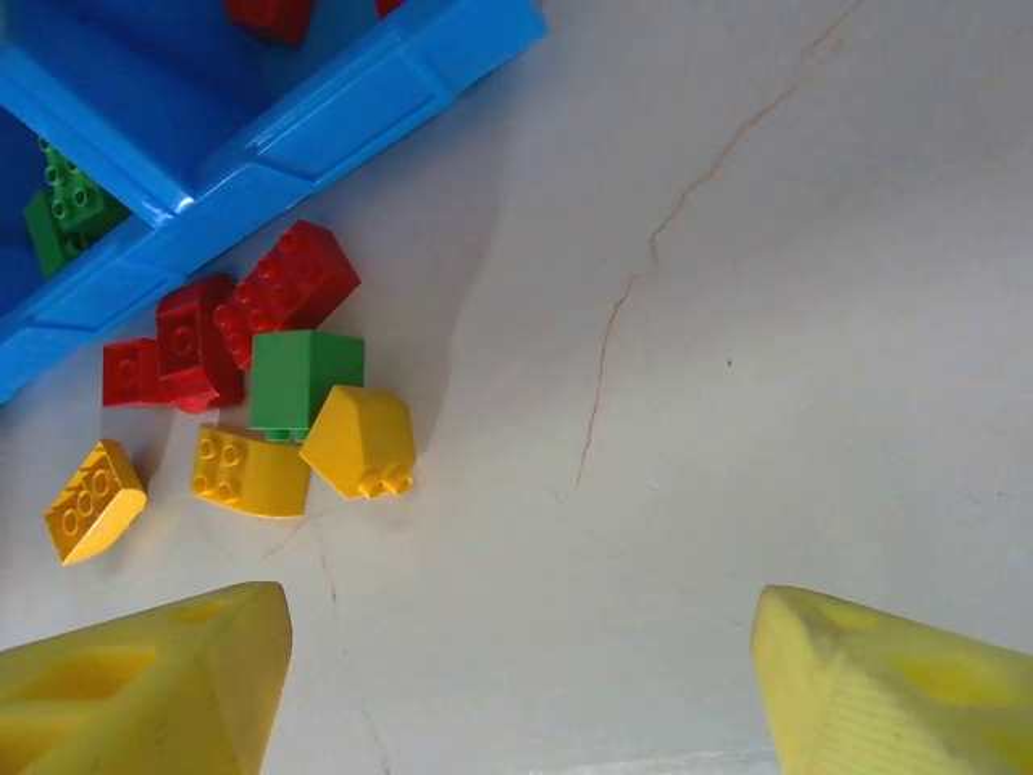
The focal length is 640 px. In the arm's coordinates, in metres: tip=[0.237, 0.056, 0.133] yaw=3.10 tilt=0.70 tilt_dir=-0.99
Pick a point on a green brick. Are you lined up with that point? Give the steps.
Green brick: at (296, 367)
Spot straight below the gripper: (690, 522)
Gap right in the picture ≈ -0.142 m
Gap up in the picture ≈ 0.053 m
Picture right, in the arm's axes = (cos(yaw), sin(yaw)) = (cos(3.10), sin(3.10)) = (-0.999, 0.042)
Picture up, in the arm's axes = (-sin(yaw), cos(yaw)) = (-0.042, -0.999)
Move = gap right × picture right + gap up × picture up = -0.142 × (-0.999, 0.042) + 0.053 × (-0.042, -0.999) = (0.140, -0.059) m
New position = tip + move = (0.237, 0.056) + (0.140, -0.059) = (0.377, -0.003) m
Length of the move = √(0.140² + (-0.059)²) = 0.152 m
Lined up (within 0.02 m)? 0.152 ≥ 0.02, so no
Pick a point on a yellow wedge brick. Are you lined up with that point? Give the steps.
Yellow wedge brick: at (102, 499)
Spot straight below the gripper: (690, 522)
Gap right in the picture ≈ -0.287 m
Gap up in the picture ≈ -0.006 m, ignoring height (the point only appears above the landing spot because of the viewpoint)
Picture right, in the arm's axes = (cos(yaw), sin(yaw)) = (cos(3.10), sin(3.10)) = (-0.999, 0.042)
Picture up, in the arm's axes = (-sin(yaw), cos(yaw)) = (-0.042, -0.999)
Move = gap right × picture right + gap up × picture up = -0.287 × (-0.999, 0.042) + (-0.006) × (-0.042, -0.999) = (0.287, -0.006) m
New position = tip + move = (0.237, 0.056) + (0.287, -0.006) = (0.524, 0.050) m
Length of the move = √(0.287² + (-0.006)²) = 0.287 m
Lined up (within 0.02 m)? 0.287 ≥ 0.02, so no
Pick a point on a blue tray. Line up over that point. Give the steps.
Blue tray: at (205, 125)
Spot straight below the gripper: (690, 522)
Gap right in the picture ≈ -0.184 m
Gap up in the picture ≈ 0.154 m
Picture right, in the arm's axes = (cos(yaw), sin(yaw)) = (cos(3.10), sin(3.10)) = (-0.999, 0.042)
Picture up, in the arm's axes = (-sin(yaw), cos(yaw)) = (-0.042, -0.999)
Move = gap right × picture right + gap up × picture up = -0.184 × (-0.999, 0.042) + 0.154 × (-0.042, -0.999) = (0.177, -0.162) m
New position = tip + move = (0.237, 0.056) + (0.177, -0.162) = (0.414, -0.106) m
Length of the move = √(0.177² + (-0.162)²) = 0.240 m
Lined up to begin with (within 0.02 m)? 0.240 ≥ 0.02, so no
